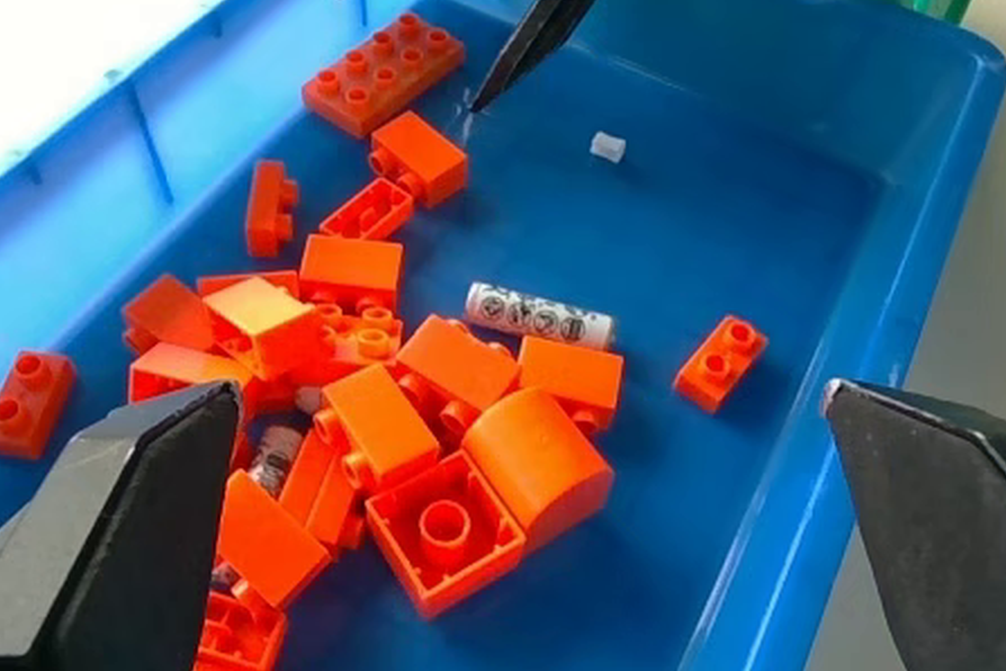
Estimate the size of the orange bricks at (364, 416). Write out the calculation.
Real size ≈ 3.0 cm
Edge pixels: (342, 381), (404, 478)
Apparent size = sqrt((404 - 342)^2 + (478 - 381)^2) = 115 px
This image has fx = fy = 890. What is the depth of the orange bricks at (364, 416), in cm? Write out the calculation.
Distance from the camera = focal length * real size / apparent size = 890 * 3.0 / 115 = 23.2 cm
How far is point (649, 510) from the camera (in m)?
0.239
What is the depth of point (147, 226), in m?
0.269
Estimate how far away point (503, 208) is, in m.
0.293
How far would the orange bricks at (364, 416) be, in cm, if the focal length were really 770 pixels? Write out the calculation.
Distance from the camera = focal length * real size / apparent size = 770 * 3.0 / 115 = 20.1 cm
